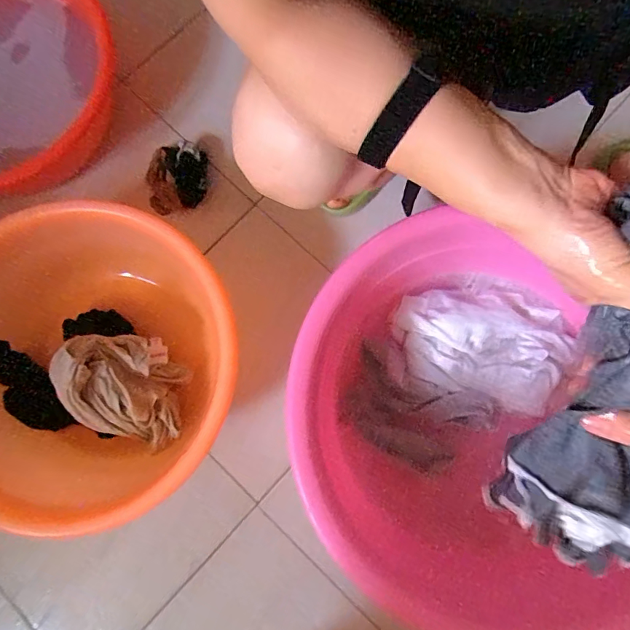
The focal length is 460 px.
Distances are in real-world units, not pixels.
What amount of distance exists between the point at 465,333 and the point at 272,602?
432mm

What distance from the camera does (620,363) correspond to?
296mm

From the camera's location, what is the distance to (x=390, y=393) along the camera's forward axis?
23.79 inches

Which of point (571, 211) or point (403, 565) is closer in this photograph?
point (571, 211)

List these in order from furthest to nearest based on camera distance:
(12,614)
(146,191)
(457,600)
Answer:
(146,191) > (12,614) > (457,600)

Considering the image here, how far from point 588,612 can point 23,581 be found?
665mm

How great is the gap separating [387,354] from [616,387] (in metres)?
0.33

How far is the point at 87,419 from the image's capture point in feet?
1.76

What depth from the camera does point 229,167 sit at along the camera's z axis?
0.70 metres

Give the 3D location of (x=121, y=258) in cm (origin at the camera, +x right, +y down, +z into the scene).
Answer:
(-28.6, -8.4, 67.2)

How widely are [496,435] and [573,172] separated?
1.292 ft

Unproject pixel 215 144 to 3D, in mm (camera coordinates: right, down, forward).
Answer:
(-155, -265, 705)

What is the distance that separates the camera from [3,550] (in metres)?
0.60

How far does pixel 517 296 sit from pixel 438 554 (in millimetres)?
337

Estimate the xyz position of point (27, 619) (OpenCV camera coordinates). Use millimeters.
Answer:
(-367, 387, 588)

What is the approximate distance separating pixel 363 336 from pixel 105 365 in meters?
0.32

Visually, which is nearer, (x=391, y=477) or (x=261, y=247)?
(x=391, y=477)

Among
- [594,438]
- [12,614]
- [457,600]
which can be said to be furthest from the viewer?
[12,614]

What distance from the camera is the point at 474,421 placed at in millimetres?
600

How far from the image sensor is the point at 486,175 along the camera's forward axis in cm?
28.9

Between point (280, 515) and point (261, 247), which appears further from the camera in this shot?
point (261, 247)

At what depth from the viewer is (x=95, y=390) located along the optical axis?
1.765ft

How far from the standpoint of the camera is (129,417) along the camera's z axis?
1.812 ft
